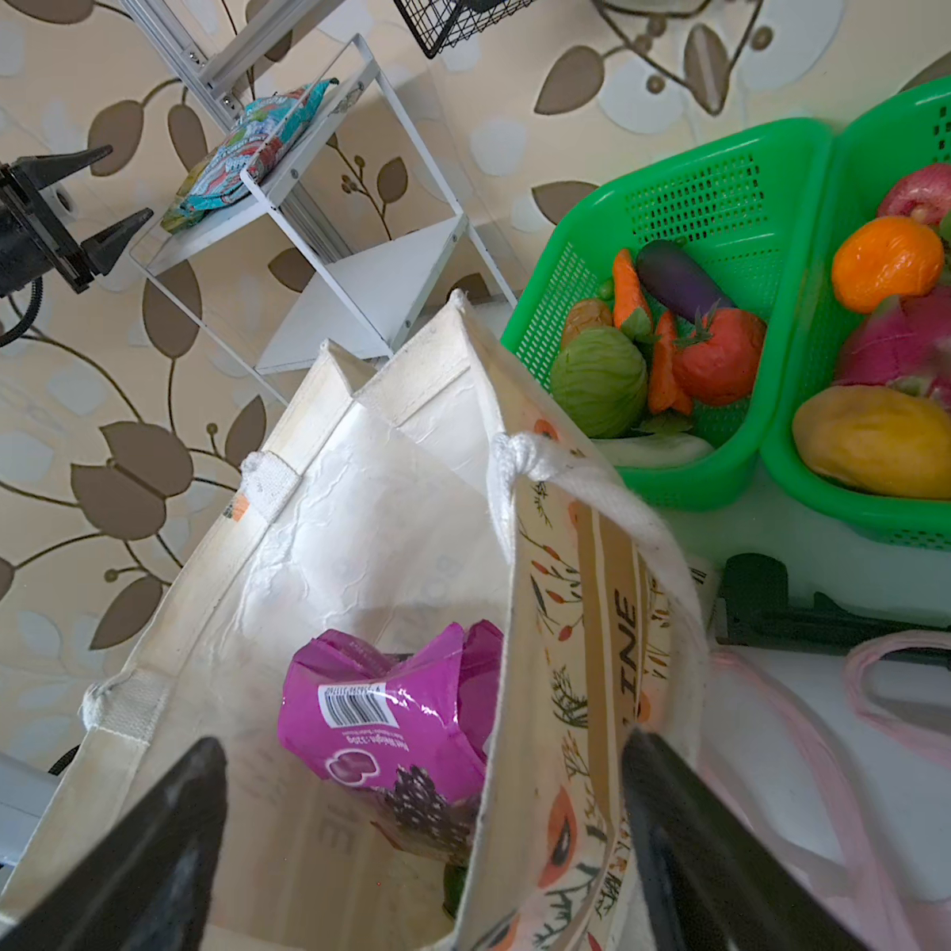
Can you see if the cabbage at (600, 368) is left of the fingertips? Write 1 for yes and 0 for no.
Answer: 0
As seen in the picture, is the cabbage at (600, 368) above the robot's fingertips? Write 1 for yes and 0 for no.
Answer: 1
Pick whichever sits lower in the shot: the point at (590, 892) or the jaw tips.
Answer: the point at (590, 892)
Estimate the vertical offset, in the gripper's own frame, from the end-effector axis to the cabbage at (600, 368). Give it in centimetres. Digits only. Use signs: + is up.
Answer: -5.1
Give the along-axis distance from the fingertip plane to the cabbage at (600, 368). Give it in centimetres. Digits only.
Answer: 37.8
